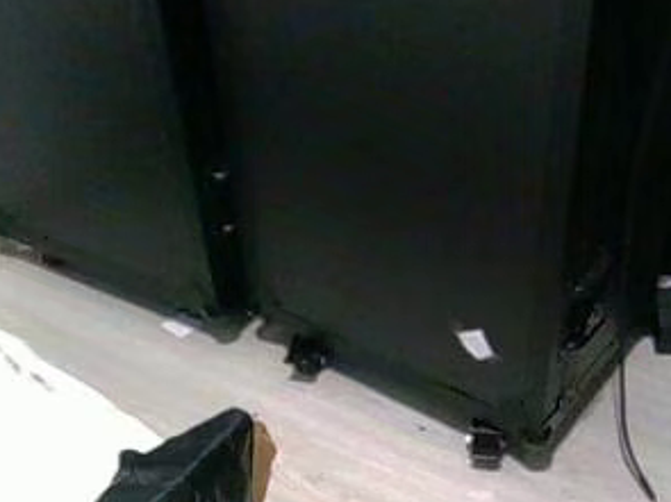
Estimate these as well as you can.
The range from the camera to point (562, 298) is 90.7 centimetres.
Relative to the camera, point (301, 325) is deeper than point (628, 3) by 42.0 centimetres.
Of point (603, 148) and point (567, 482), the one in front from the camera's view is point (603, 148).
The vector from point (567, 482) to point (376, 414) has a length of 25.6 centimetres.
Point (192, 55) has a depth from the camera of 103.3 centimetres.
